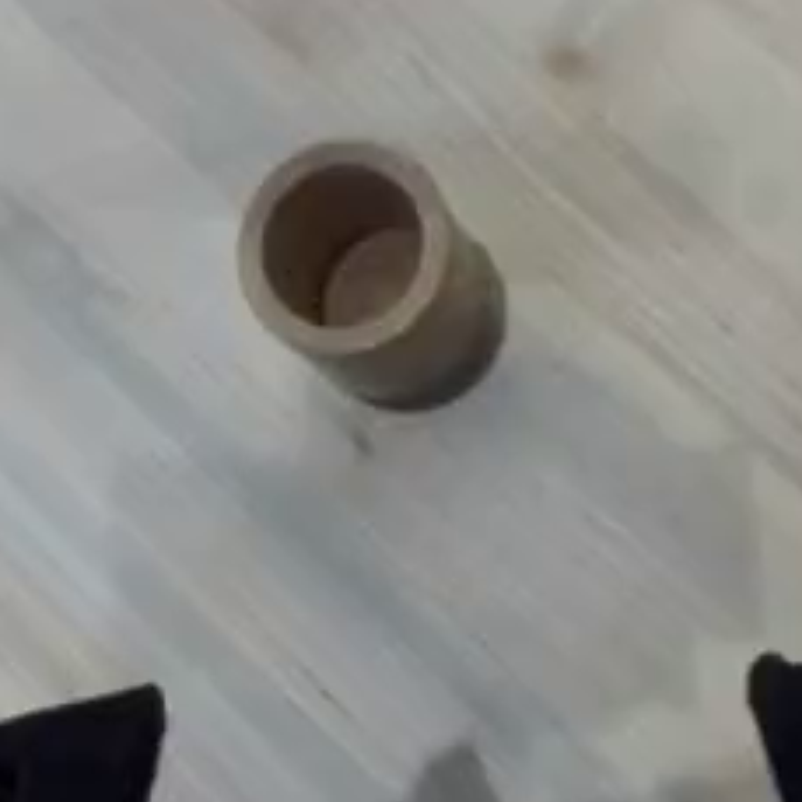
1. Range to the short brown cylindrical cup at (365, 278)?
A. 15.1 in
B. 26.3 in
A
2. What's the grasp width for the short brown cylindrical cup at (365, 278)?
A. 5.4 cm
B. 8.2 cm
A
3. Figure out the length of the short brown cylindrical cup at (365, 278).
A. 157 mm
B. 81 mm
B
